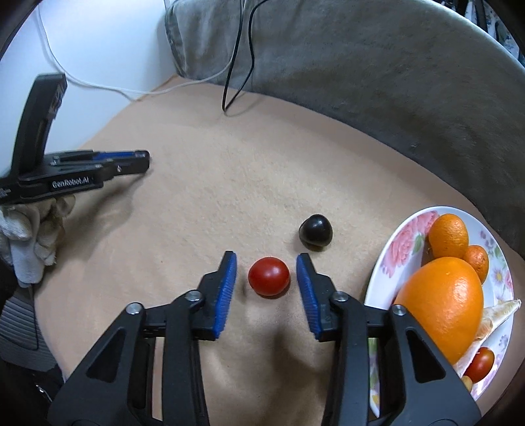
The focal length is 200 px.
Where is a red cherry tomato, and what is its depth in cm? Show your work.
Position in the image: (269, 276)
Edge pixels: (254, 291), (285, 263)
Size in pixels = sqrt((285 - 254)^2 + (291 - 263)^2) = 42 px
Physical size: about 2.5 cm
Depth = focal length * physical size / size in pixels = 200 * 2.5 / 42 = 11.9 cm
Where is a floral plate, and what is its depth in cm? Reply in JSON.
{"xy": [404, 239], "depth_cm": 11.4}
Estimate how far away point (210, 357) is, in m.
0.099
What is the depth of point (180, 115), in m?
0.256
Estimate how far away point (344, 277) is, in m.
0.127
